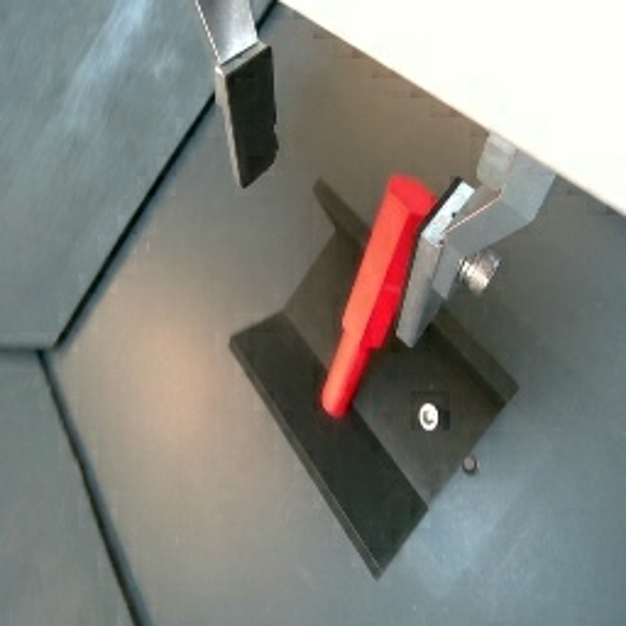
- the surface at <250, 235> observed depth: 27.2 centimeters
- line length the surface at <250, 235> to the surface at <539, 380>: 18.9 centimeters
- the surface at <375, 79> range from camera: 25.7 centimeters
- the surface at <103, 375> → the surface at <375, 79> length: 26.3 centimeters
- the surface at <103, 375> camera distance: 30.2 centimeters
